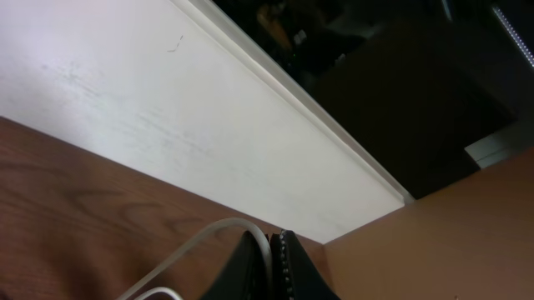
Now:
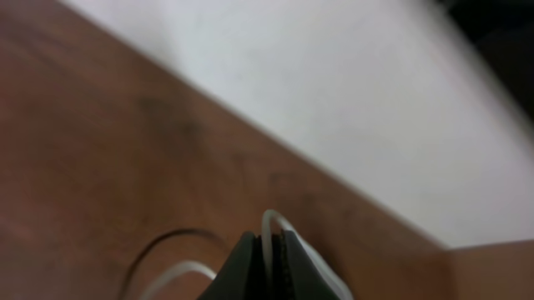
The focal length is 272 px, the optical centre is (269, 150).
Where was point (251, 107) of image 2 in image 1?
[93, 134]
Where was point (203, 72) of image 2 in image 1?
[16, 97]
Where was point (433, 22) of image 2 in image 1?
[249, 41]
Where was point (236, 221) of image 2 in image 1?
[79, 265]
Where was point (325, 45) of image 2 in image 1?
[155, 64]
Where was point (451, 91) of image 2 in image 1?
[281, 101]
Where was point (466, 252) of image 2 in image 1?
[339, 241]
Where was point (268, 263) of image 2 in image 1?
on the gripper
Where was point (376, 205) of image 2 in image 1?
[254, 215]
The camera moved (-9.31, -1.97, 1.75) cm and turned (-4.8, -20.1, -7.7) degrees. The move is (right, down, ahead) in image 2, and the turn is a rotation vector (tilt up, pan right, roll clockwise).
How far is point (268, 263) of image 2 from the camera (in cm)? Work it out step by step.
Same point in image 1: it moves with the camera, so can't triangulate
Depth ≈ 8.2 cm
